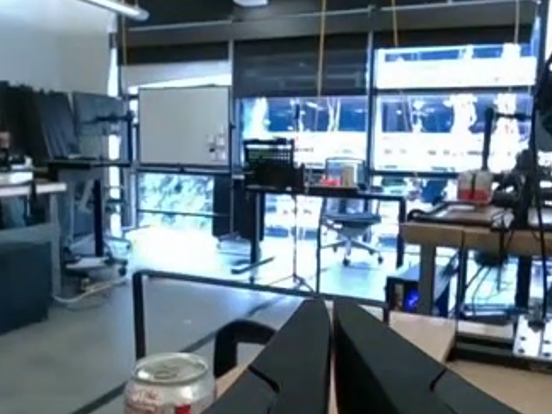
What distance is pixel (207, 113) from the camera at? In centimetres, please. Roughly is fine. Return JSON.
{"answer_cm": 531}
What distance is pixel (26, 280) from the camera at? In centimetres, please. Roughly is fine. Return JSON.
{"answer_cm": 379}
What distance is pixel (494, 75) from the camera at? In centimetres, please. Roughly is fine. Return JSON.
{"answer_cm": 479}
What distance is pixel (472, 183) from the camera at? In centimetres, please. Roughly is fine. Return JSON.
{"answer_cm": 279}
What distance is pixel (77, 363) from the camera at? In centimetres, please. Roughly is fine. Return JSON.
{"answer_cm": 325}
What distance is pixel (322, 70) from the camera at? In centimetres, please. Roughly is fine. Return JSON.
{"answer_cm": 537}
